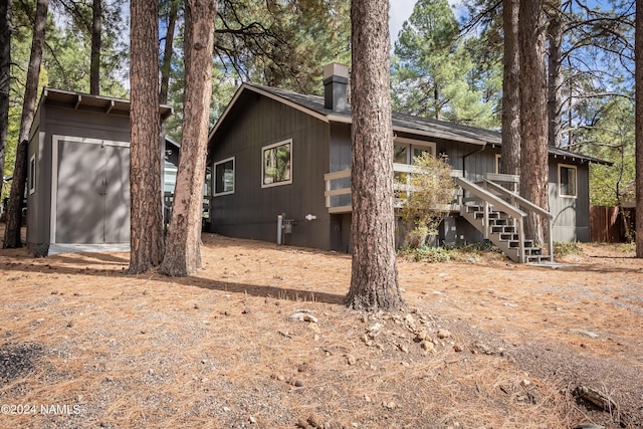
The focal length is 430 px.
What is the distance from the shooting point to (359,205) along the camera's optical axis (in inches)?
148

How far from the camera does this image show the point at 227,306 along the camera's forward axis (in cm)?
373

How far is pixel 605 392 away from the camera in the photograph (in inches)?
108

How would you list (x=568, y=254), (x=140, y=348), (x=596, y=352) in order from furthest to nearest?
(x=568, y=254) > (x=596, y=352) > (x=140, y=348)

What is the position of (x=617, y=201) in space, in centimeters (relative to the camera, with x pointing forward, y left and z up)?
(1795, -1225, 54)

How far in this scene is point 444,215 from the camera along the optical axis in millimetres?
9789

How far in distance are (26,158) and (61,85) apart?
1658 centimetres

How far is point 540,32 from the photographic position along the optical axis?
9469 mm

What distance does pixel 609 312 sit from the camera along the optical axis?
4457 millimetres

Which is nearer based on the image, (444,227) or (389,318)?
(389,318)

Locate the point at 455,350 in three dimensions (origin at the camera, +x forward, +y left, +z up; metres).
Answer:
(3.22, -1.00, -1.01)

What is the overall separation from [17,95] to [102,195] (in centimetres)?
1348

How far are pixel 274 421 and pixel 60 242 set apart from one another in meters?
7.45

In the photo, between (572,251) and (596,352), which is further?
(572,251)

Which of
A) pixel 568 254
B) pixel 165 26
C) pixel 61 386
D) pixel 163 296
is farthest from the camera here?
pixel 165 26

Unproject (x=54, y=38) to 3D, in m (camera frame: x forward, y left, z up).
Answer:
(13.98, 8.60, 5.67)

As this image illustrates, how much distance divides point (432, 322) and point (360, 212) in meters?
1.09

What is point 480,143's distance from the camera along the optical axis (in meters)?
11.9

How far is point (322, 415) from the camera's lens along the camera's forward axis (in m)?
2.37

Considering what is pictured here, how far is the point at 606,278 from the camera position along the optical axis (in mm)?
6379

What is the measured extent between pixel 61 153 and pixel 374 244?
282 inches

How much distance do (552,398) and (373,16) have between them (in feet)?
10.8

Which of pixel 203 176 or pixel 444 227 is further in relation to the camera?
pixel 444 227
